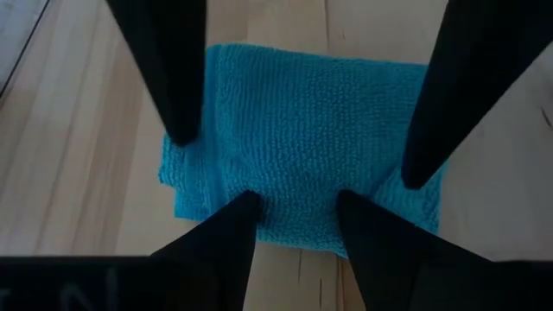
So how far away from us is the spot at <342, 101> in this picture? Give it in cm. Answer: About 11.0 cm.
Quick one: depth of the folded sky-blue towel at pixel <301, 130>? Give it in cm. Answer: About 10.9 cm.
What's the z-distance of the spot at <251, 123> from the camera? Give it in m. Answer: About 0.110 m.
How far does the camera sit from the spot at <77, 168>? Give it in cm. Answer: About 15.6 cm.
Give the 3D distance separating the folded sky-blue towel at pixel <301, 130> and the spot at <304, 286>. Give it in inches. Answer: About 2.4 in.
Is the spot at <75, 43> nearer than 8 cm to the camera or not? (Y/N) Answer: N.
